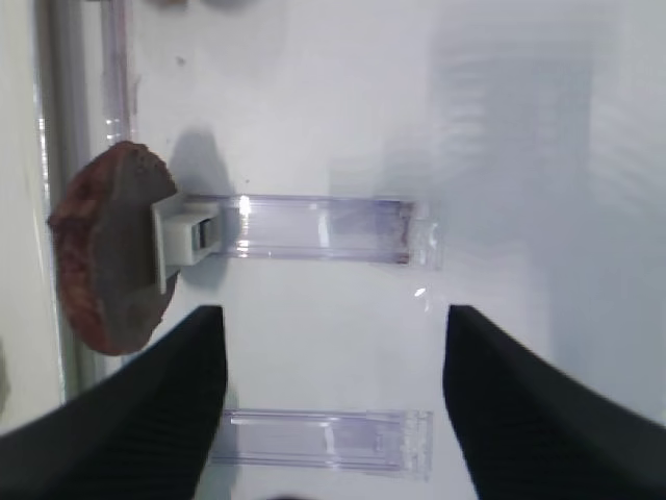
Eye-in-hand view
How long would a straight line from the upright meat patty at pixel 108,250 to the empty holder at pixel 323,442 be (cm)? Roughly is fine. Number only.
18
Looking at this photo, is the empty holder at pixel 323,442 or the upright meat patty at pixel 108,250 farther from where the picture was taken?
empty holder
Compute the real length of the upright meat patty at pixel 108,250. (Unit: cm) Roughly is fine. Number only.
8
